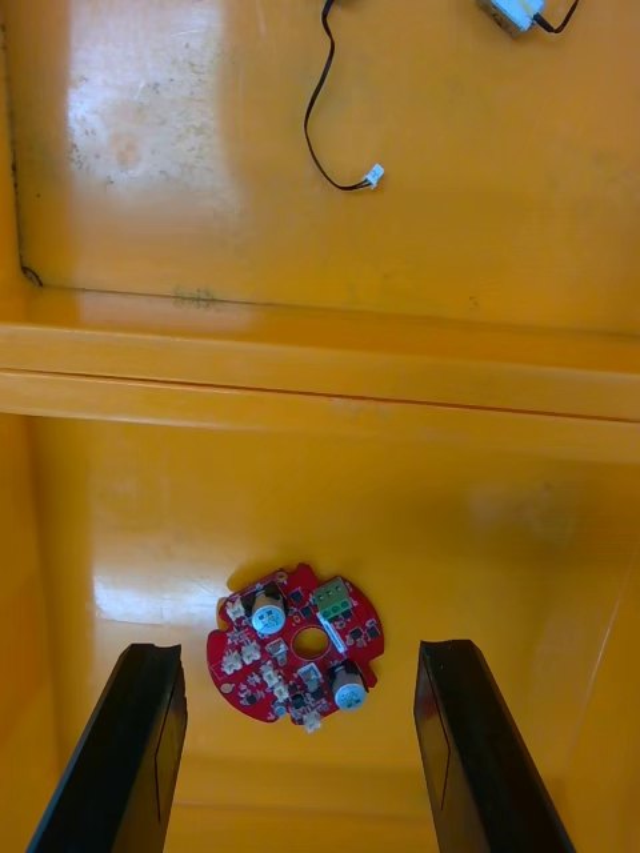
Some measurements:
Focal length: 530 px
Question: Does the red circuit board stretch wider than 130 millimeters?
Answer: no

